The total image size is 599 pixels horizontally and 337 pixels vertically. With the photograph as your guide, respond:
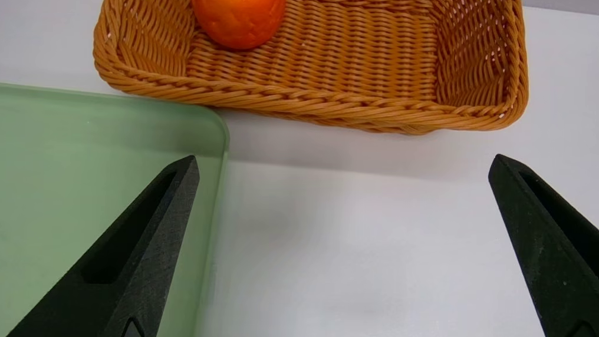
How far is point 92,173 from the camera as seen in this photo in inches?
12.39

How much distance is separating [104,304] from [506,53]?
300 millimetres

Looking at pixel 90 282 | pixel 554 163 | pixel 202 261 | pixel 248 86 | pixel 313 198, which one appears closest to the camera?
pixel 90 282

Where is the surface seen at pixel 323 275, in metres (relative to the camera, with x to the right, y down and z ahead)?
(0.019, 0.085, 0.300)

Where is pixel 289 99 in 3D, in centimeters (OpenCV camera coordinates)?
(-0.6, -4.4, 24.9)

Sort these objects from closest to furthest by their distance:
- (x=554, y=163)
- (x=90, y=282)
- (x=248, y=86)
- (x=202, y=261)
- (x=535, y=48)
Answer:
(x=90, y=282) → (x=248, y=86) → (x=202, y=261) → (x=554, y=163) → (x=535, y=48)

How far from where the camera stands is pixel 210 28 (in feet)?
1.01

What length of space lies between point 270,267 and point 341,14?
0.24 meters

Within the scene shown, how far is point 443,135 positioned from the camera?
1.149 ft

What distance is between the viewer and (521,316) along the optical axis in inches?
11.57

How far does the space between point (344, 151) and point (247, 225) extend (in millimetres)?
106

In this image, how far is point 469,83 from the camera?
307 millimetres

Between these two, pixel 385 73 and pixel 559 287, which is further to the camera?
pixel 385 73

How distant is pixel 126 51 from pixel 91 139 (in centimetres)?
9.7

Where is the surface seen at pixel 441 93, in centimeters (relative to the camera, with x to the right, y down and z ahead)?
(12.6, -6.6, 33.7)

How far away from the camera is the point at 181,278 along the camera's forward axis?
0.950 ft

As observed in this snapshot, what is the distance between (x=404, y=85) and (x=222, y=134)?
0.551ft

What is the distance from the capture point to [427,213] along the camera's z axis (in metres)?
0.32

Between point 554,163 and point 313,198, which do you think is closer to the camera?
point 313,198

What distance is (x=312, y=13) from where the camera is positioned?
1.198 ft

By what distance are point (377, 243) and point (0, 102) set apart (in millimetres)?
341

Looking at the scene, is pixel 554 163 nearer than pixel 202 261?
No

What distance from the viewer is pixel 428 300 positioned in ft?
0.97
